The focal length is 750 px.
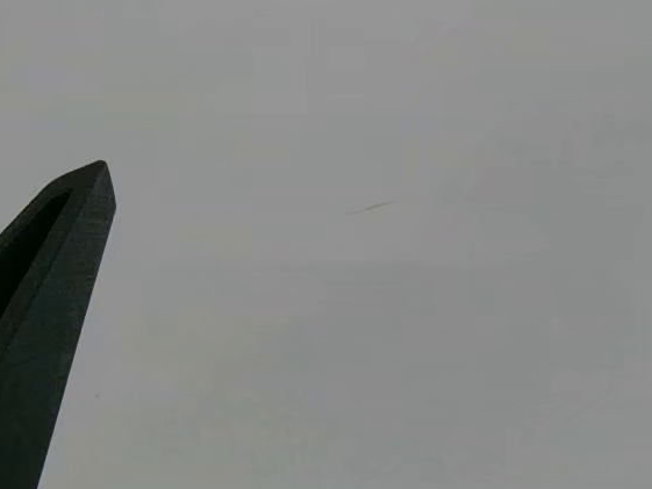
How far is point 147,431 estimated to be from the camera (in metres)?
0.273

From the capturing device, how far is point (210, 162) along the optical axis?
364 millimetres

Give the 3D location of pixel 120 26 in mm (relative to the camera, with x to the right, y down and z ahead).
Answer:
(-123, -131, 443)

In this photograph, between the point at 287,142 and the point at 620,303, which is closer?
the point at 620,303

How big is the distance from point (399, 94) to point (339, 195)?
0.082m

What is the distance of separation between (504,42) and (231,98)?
16.2 cm

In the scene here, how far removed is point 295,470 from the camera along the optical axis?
0.263 m

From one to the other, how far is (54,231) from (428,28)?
0.365 m

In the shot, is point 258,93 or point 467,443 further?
point 258,93

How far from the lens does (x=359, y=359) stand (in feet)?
0.954

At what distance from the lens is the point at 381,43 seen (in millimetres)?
427

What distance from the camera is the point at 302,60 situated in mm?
416

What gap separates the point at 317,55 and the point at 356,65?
0.024 metres

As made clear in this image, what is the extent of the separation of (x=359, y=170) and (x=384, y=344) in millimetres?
98

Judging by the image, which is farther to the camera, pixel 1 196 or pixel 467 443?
pixel 1 196

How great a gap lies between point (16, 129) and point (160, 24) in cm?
11.2

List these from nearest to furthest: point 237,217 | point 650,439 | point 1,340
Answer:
1. point 1,340
2. point 650,439
3. point 237,217

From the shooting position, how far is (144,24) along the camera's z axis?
44.3 centimetres

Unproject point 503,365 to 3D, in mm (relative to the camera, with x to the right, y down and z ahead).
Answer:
(68, 46, 288)

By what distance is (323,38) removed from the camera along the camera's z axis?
432mm

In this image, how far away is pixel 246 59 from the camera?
41.8 centimetres

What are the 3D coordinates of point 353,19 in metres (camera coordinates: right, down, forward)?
(0.017, -0.135, 0.445)

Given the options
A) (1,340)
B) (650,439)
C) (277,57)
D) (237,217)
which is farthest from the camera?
(277,57)
